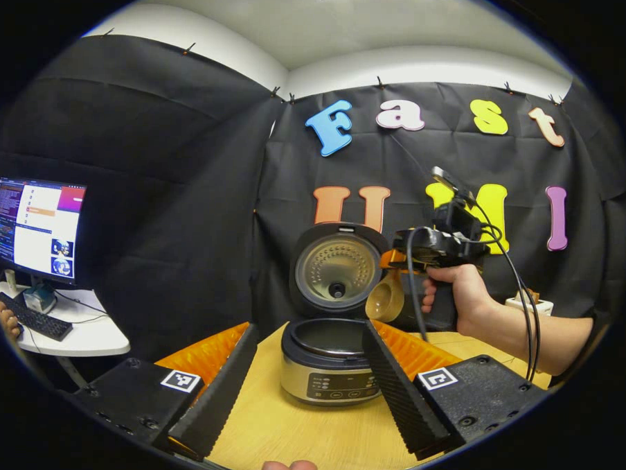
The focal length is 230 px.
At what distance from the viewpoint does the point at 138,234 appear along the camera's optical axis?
60.8cm

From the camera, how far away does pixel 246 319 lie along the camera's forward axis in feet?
2.917

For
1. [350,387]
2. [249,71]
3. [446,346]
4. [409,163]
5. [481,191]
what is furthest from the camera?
[249,71]

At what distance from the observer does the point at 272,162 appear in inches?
39.96

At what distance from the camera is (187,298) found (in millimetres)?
730

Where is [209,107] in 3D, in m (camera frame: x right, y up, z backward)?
(-0.461, 0.642, -0.737)

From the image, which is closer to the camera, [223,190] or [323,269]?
[323,269]

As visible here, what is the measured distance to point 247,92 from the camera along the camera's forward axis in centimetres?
89.4

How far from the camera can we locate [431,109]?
743 millimetres

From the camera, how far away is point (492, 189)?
0.591 metres

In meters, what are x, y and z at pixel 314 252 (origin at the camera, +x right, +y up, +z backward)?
(0.002, -0.042, -0.461)

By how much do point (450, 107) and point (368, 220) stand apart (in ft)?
2.448

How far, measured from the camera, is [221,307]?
0.821 m

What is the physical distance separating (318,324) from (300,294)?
0.086m

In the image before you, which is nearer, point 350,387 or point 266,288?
point 350,387

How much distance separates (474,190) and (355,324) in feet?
2.204

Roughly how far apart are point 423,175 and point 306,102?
33.09 inches

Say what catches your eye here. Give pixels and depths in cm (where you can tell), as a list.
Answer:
- keyboard (32, 318)
- monitor (37, 227)
- white side table (93, 337)
- rice cooker (328, 369): 25.6 cm
- wooden spoon (385, 299)
